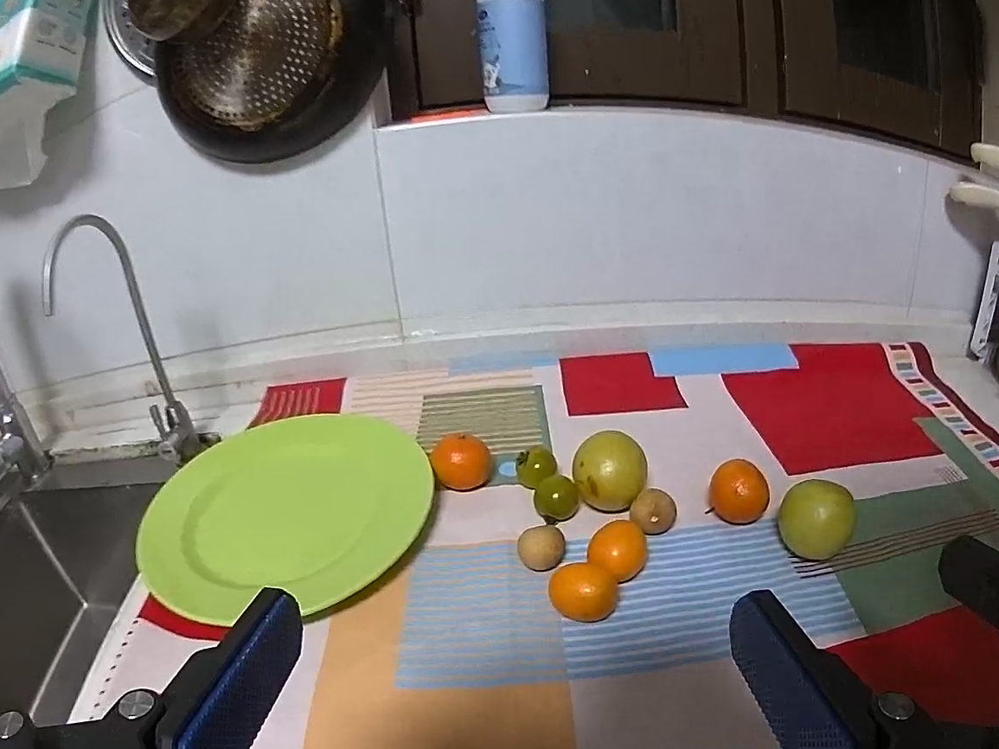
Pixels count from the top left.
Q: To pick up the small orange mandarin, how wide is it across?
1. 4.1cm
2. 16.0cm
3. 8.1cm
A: 1.
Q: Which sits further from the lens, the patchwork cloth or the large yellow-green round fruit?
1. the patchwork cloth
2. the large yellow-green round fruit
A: 2.
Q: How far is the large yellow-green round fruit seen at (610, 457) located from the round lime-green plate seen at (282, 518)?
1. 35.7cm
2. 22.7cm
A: 2.
